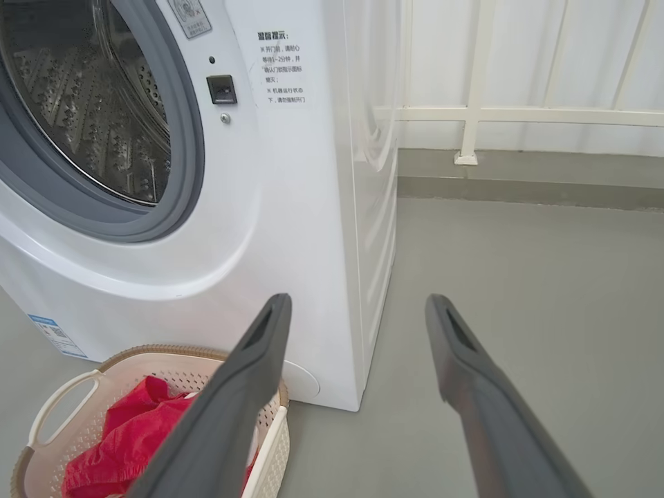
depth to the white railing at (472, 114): 109.5 cm
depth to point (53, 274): 50.0 cm
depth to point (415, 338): 65.7 cm
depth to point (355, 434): 50.9 cm
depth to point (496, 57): 104.0 cm
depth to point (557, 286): 74.3 cm
